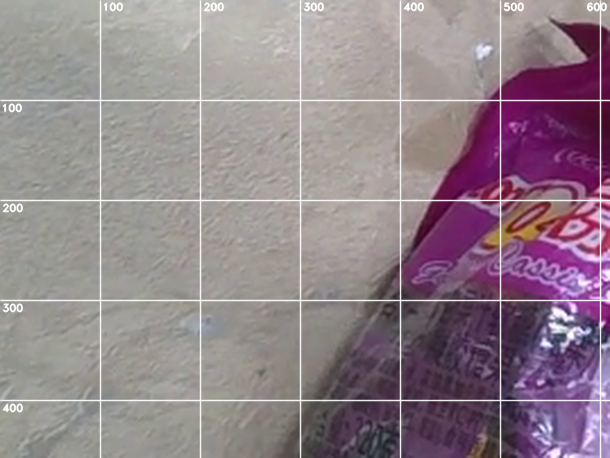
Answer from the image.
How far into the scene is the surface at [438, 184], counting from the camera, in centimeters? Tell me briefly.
Depth: 17.6 cm.
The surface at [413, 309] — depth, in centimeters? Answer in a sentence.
I'd say 14.6 cm.
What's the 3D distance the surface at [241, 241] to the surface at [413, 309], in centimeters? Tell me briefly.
Somewhere around 3.1 cm.
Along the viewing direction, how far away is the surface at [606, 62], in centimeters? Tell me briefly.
Roughly 15.4 cm.
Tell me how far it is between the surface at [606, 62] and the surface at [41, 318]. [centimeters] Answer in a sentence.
I'd say 9.3 cm.
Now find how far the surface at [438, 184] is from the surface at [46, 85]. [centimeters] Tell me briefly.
Around 6.6 cm, point to point.
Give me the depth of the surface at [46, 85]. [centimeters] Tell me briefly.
Somewhere near 14.6 cm.
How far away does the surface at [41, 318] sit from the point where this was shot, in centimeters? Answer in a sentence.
The surface at [41, 318] sits about 14.6 cm away.
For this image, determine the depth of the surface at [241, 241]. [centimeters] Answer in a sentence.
It's roughly 16.0 cm from the lens.
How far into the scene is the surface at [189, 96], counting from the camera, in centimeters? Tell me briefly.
15.5 cm.
